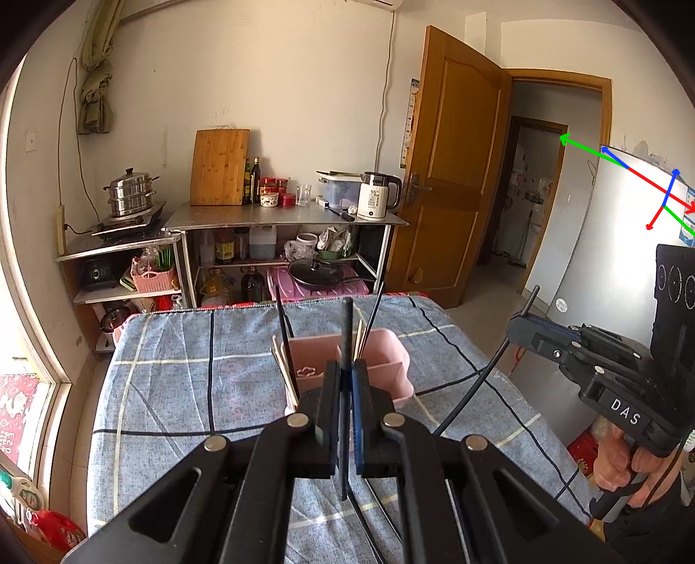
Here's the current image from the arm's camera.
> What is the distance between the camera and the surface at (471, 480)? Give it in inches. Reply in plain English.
About 2.1 inches from the camera.
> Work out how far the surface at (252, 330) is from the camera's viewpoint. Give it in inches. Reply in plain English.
20.5 inches.
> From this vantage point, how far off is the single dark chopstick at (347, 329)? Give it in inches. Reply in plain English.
The depth is 5.3 inches.
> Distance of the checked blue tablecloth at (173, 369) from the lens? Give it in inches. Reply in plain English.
That's 15.7 inches.
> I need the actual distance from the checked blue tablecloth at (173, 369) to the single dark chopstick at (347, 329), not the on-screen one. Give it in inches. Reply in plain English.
16.6 inches
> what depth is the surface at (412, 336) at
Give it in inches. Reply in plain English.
Close to 22.7 inches.
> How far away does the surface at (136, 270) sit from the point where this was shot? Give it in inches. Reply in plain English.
Around 38.6 inches.
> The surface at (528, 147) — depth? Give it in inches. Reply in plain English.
The depth is 98.2 inches.
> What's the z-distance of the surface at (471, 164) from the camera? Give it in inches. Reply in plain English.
55.9 inches from the camera.
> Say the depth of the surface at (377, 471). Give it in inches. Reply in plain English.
It's about 2.6 inches away.
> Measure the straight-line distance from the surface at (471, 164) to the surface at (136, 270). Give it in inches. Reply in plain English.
My estimate is 78.1 inches.
